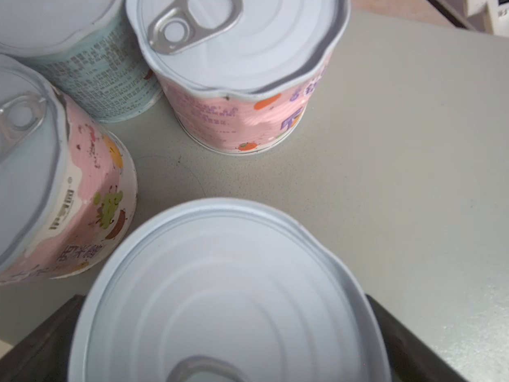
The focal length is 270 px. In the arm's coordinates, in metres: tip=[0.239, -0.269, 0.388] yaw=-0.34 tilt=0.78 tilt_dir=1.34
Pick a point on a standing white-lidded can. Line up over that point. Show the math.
Standing white-lidded can: at (228, 284)
Spot straight below the gripper: (215, 315)
Gap right in the picture ≈ 0.006 m
Gap up in the picture ≈ 0.012 m
Picture right, in the arm's axes = (cos(yaw), sin(yaw)) = (cos(-0.34), sin(-0.34)) = (0.943, -0.333)
Picture up, in the arm's axes = (-sin(yaw), cos(yaw)) = (0.333, 0.943)
Move = gap right × picture right + gap up × picture up = 0.006 × (0.943, -0.333) + 0.012 × (0.333, 0.943) = (0.010, 0.009) m
New position = tip + move = (0.239, -0.269) + (0.010, 0.009) = (0.249, -0.260) m
Length of the move = √(0.010² + 0.009²) = 0.013 m
Lined up before moving (within 0.02 m)? 0.013 < 0.02, so yes
